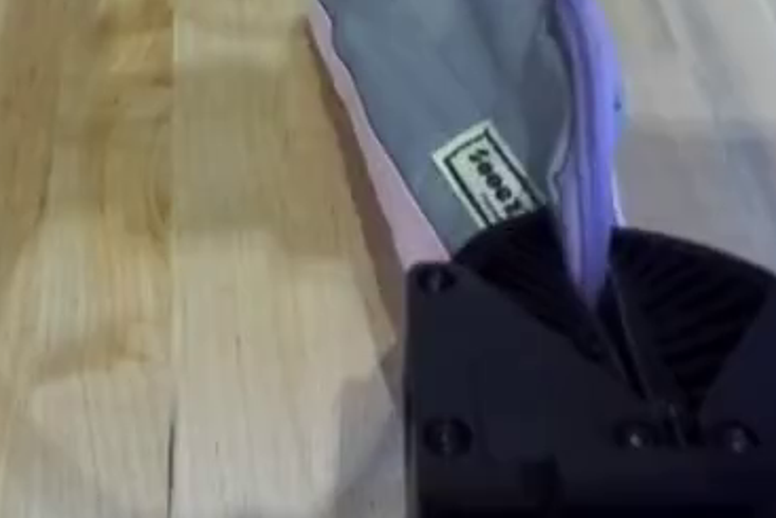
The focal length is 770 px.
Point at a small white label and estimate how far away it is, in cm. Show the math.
Pixel: (489, 172)
Edge pixels: (457, 198), (514, 158)
Size in pixels = √((514 - 457)² + (198 - 158)²) = 70 px
Physical size ≈ 1.8 cm
Distance = focal length × physical size / size in pixels = 770 × 1.8 / 70 = 19.8 cm
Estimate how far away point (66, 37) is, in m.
0.330
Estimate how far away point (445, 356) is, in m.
0.145
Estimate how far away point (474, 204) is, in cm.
20.3
